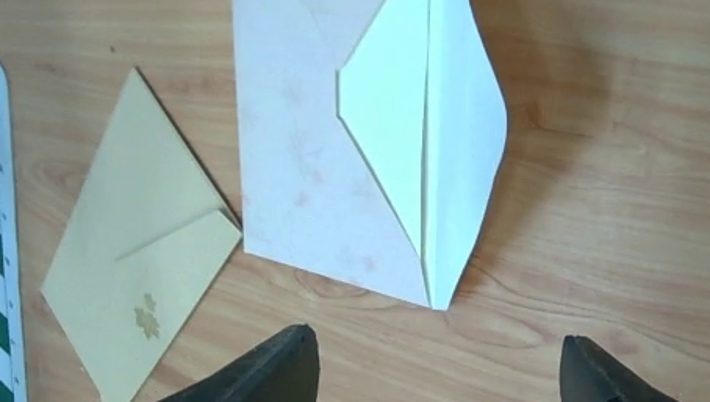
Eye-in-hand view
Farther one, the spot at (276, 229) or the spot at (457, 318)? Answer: The spot at (276, 229).
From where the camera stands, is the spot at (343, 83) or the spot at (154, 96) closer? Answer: The spot at (343, 83).
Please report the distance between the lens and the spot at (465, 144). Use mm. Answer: About 243 mm.
